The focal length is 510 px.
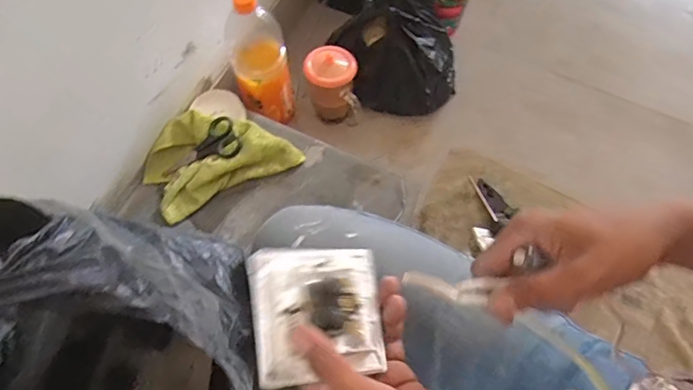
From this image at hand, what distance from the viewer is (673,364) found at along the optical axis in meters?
0.714

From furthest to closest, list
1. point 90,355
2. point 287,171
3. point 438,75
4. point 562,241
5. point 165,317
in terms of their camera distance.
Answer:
point 438,75 > point 287,171 > point 90,355 > point 165,317 > point 562,241

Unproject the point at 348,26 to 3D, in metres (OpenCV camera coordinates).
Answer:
(0.003, -0.276, 0.837)

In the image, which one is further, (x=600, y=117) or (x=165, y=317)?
(x=600, y=117)

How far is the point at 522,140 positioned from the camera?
3.040 feet

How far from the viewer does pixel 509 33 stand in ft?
3.159

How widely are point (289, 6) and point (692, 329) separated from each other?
82.7 cm

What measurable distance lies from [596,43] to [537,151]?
0.282 m

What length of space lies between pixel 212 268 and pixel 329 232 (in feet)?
0.478

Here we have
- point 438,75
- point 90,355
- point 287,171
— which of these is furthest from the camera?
point 438,75

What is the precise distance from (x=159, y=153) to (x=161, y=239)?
0.193 meters

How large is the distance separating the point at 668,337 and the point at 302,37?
78.4 centimetres

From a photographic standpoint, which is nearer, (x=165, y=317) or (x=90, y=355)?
(x=165, y=317)

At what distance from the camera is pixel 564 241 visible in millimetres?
333

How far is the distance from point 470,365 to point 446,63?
0.576 meters

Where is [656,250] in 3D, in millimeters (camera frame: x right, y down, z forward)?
(195, 35, 321)

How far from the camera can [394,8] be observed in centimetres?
81.3

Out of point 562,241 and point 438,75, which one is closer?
point 562,241

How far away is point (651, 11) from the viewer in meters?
1.003

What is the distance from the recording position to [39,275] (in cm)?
32.8

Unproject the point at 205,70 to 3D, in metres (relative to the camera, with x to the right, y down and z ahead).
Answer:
(-0.211, -0.186, 0.766)

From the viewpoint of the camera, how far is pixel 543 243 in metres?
0.337

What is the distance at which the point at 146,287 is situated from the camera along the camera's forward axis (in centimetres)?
37.5
